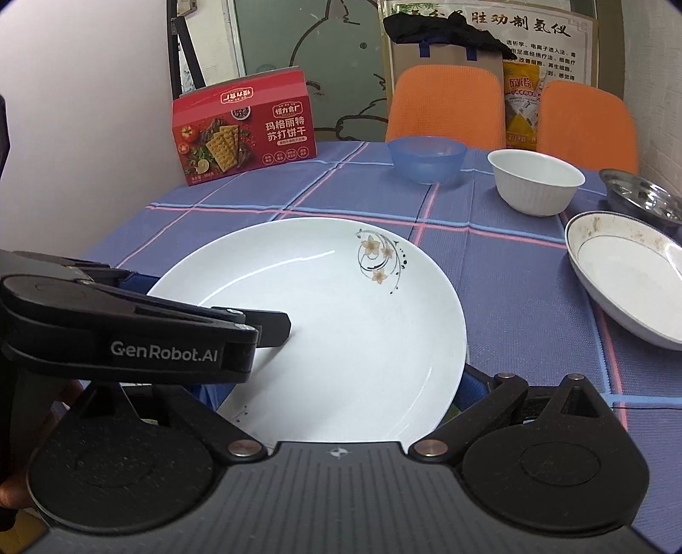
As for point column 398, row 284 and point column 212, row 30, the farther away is point column 212, row 30.
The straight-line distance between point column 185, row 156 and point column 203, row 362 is 47 cm.
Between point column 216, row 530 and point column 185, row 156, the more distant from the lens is point column 185, row 156.
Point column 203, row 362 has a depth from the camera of 9 cm.
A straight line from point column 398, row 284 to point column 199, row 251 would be 12 cm long.
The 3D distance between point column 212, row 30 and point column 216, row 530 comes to 210 cm.
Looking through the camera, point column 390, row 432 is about 11 cm away.
